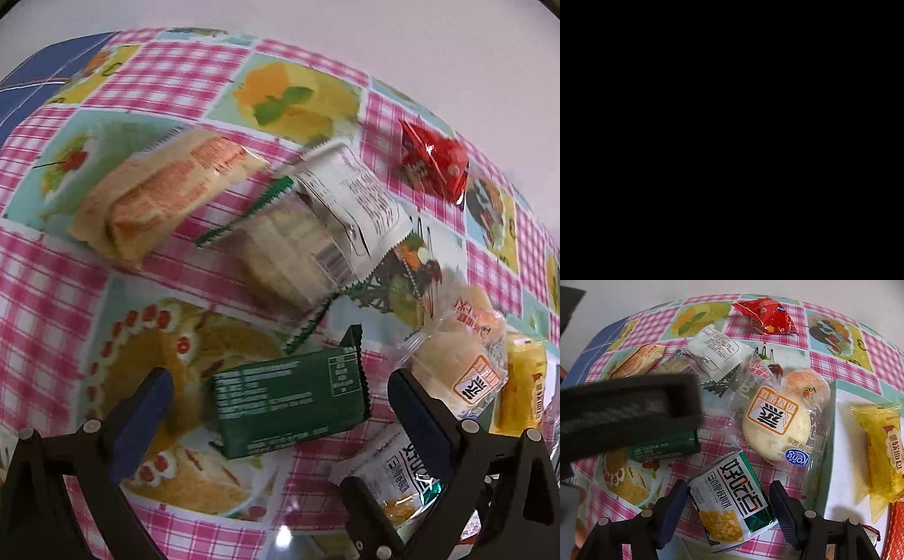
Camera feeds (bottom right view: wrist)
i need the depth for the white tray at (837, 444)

I'd say 0.130 m.

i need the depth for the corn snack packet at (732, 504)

I'd say 0.097 m.

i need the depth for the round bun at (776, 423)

I'd say 0.102 m.

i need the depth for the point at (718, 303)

I'd say 0.253 m.

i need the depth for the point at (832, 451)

I'd say 0.103 m.

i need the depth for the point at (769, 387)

I'd say 0.107 m.

